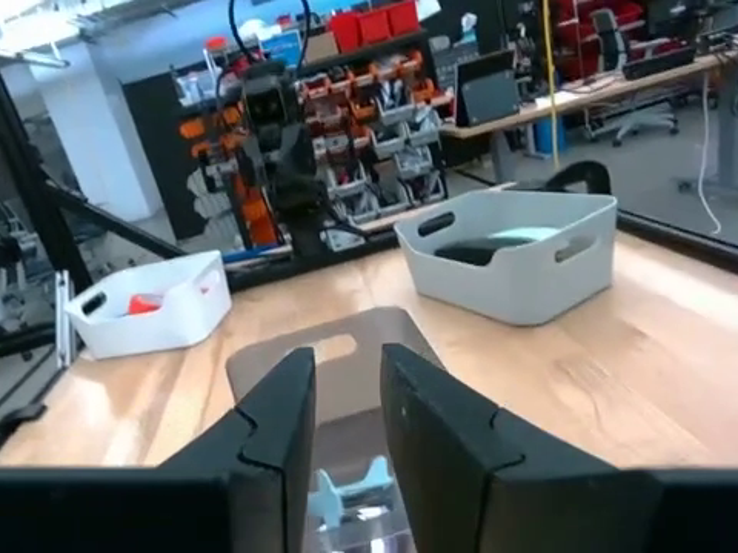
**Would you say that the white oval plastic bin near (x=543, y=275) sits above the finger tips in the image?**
Yes.

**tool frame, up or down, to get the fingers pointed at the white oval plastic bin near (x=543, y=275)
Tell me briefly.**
Move down.

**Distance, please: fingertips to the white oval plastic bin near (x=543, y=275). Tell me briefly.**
It's 37.9 centimetres.

